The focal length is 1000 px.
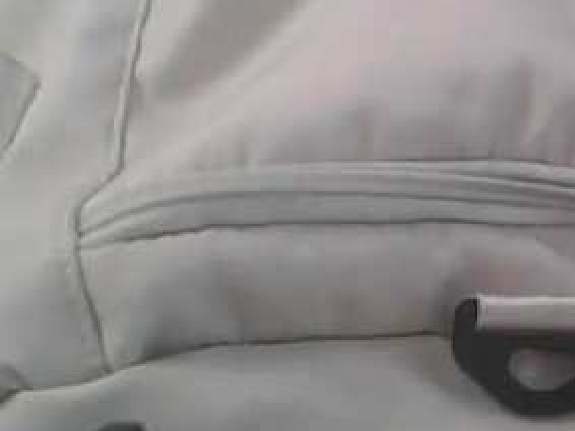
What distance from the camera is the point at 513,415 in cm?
25.6

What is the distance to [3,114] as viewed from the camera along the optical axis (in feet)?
1.016

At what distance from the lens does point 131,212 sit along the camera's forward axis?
253 mm

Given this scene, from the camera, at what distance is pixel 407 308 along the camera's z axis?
0.256 m

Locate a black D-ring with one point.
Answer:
(547,350)

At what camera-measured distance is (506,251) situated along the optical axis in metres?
0.254

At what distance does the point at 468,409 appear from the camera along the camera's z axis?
25.4 centimetres

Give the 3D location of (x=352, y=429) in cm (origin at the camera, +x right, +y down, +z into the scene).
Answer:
(1.6, 5.4, 25.1)

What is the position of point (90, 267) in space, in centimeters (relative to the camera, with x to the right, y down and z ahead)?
(-4.7, 1.3, 25.3)

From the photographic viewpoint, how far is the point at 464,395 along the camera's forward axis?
0.257 meters

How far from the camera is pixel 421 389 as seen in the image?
25.5 centimetres
